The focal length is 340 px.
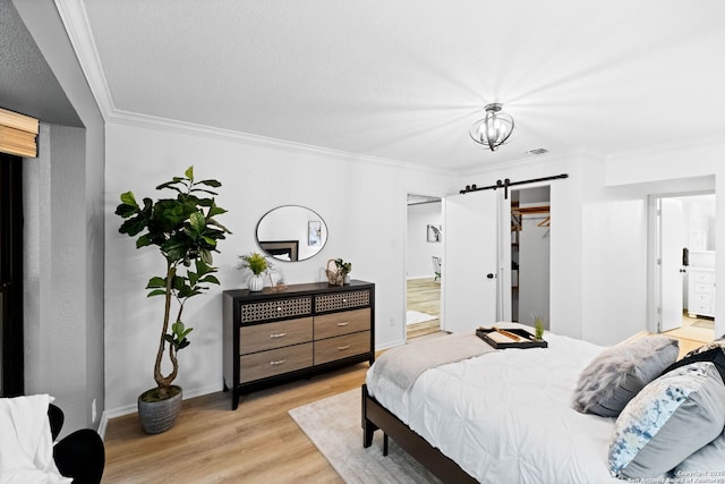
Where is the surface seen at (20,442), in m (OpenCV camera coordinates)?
(-1.29, 0.76, 1.29)

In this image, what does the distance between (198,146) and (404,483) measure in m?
3.12

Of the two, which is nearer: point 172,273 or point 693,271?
point 172,273

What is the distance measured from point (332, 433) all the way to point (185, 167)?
8.45ft

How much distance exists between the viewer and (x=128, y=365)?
9.36ft

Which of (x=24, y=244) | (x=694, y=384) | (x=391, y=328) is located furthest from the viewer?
(x=391, y=328)

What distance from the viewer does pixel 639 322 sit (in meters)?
4.75

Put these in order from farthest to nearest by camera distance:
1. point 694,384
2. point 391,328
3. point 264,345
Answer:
point 391,328 > point 264,345 > point 694,384

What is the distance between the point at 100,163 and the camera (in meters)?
2.56

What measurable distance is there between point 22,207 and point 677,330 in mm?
7597

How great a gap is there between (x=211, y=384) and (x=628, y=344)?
3280 mm

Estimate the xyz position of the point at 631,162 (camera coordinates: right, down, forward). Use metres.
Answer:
(3.13, -0.92, 3.97)

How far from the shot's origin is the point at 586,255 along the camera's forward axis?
151 inches

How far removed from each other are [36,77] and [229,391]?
276cm

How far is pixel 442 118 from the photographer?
2.90 meters

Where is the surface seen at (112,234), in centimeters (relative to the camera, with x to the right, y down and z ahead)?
(-203, -6, 278)

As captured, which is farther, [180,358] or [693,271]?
[693,271]

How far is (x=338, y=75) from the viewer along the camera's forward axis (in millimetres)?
2160

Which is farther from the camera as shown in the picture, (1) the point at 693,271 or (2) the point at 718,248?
(1) the point at 693,271

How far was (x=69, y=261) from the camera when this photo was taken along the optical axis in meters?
2.00

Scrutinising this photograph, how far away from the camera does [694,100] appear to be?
98.7 inches

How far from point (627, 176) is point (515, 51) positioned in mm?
3140

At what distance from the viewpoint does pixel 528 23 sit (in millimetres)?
1611
